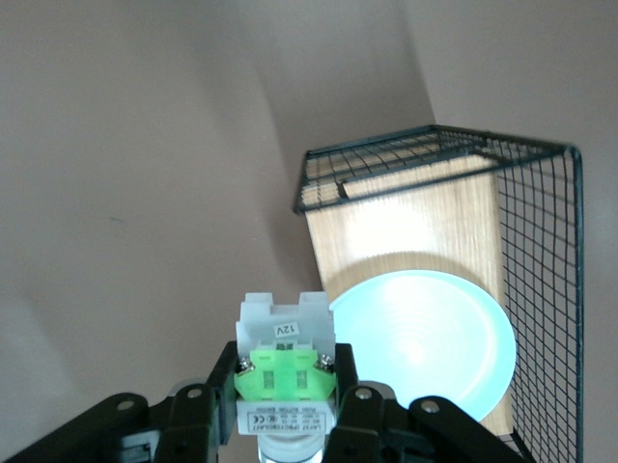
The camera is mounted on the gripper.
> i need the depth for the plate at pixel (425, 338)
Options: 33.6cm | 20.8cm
33.6cm
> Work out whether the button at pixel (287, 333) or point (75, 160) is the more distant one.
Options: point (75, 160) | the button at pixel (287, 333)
point (75, 160)
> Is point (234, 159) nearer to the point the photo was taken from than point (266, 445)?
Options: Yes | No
No
